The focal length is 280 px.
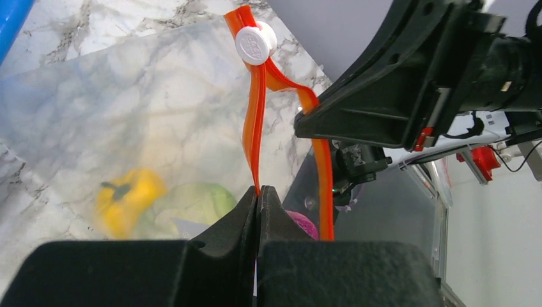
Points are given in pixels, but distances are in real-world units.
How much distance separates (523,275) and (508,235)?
1.027ft

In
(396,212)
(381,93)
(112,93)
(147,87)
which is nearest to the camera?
(381,93)

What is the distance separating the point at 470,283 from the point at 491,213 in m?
0.621

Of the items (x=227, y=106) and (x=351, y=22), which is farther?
(x=351, y=22)

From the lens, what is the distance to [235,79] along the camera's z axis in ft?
1.690

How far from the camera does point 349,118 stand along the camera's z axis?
0.203 meters

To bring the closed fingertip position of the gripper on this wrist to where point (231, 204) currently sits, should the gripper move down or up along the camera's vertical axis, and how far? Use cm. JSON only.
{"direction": "down", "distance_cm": 5.6}

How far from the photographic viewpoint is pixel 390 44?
0.626 ft

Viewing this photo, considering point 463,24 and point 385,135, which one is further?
point 385,135

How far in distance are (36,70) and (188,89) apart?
18.8 cm

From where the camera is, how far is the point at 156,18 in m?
0.446

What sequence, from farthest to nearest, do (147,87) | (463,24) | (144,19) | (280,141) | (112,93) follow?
(280,141)
(144,19)
(147,87)
(112,93)
(463,24)

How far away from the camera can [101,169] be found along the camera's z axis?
33.5cm

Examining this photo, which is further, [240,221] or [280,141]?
[280,141]

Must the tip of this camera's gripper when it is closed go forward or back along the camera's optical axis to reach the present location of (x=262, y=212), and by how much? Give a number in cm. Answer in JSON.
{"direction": "back", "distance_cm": 4.6}

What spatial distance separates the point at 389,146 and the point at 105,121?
13.34 inches

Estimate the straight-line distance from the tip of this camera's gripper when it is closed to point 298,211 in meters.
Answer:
0.376

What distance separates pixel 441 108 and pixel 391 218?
1.935 feet

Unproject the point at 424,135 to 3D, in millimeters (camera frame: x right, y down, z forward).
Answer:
(107, -15, 195)

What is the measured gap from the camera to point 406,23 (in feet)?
0.604

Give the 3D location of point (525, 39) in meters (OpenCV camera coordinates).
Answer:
(0.181, -0.084, 0.197)

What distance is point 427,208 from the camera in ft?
2.817

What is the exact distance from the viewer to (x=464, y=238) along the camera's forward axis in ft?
7.534

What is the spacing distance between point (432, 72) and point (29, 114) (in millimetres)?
396

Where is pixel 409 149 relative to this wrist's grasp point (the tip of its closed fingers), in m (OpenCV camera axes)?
(0.107, -0.024, 0.054)

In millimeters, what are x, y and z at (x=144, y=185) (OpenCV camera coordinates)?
(-169, 37, 362)

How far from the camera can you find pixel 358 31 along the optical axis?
651 mm
